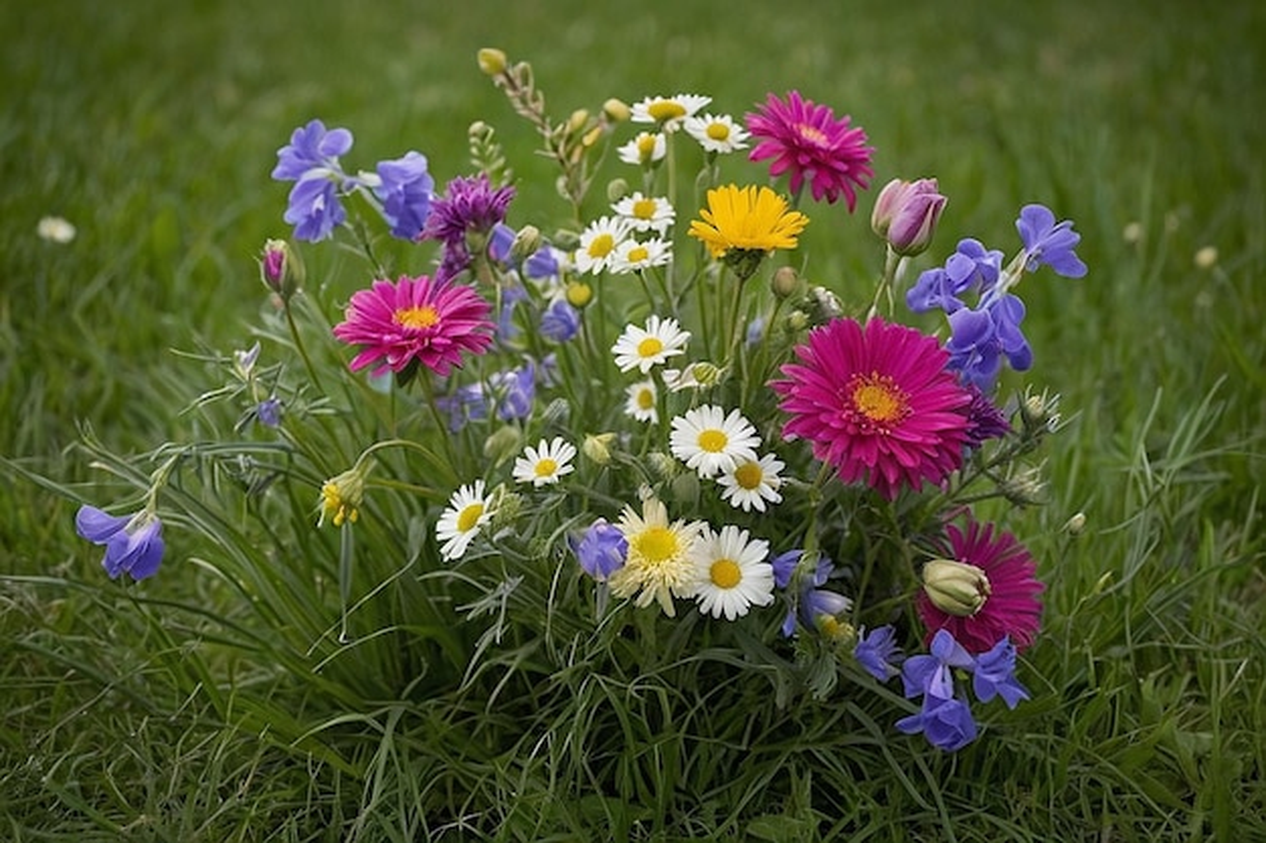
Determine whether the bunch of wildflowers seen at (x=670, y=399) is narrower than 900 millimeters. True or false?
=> true
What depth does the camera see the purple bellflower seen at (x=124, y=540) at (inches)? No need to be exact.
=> 33 inches
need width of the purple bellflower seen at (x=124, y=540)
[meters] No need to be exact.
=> 0.04 meters
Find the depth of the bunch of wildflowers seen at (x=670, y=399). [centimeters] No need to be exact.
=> 86 centimeters
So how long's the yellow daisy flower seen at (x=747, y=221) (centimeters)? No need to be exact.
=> 5 centimeters
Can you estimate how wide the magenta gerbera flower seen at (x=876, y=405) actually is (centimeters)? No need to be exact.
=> 8 centimeters
